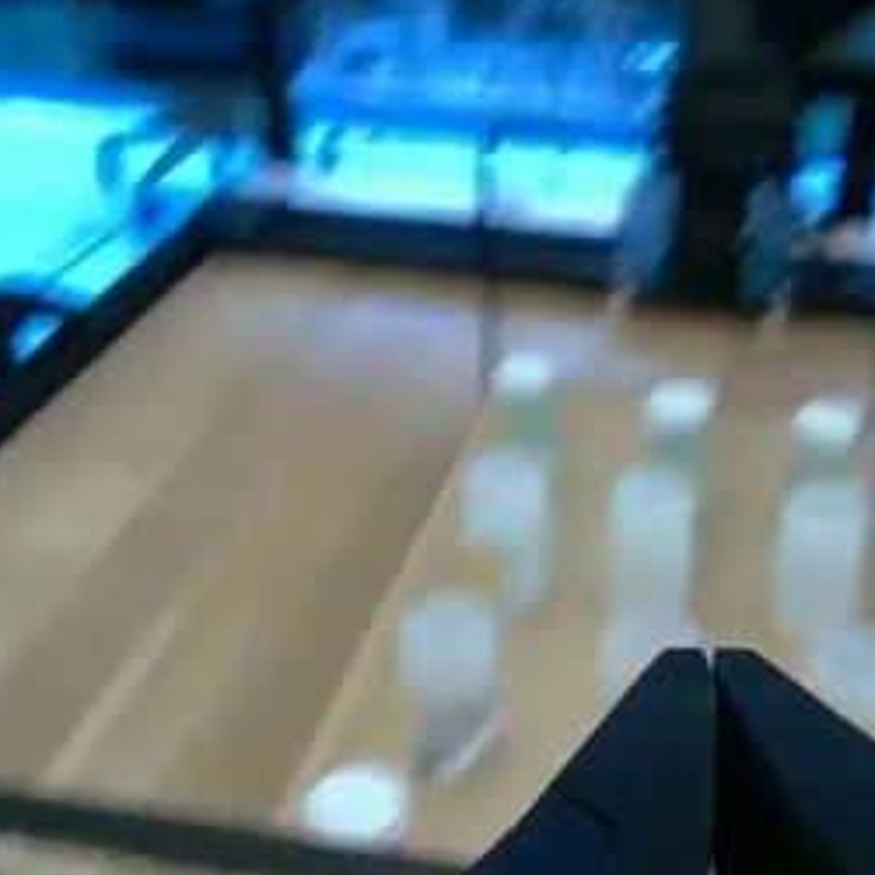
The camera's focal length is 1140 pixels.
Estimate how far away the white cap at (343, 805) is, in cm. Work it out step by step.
True span ≈ 2.7 cm
Endpoints: (302, 805), (407, 805)
Span in the image = 407 - 302 = 105 px
Distance = focal length × true span / span in the image = 1140 × 2.7 / 105 = 29.3 cm
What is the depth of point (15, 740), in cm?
44.4
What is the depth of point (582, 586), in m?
0.462
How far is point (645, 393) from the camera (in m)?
0.583
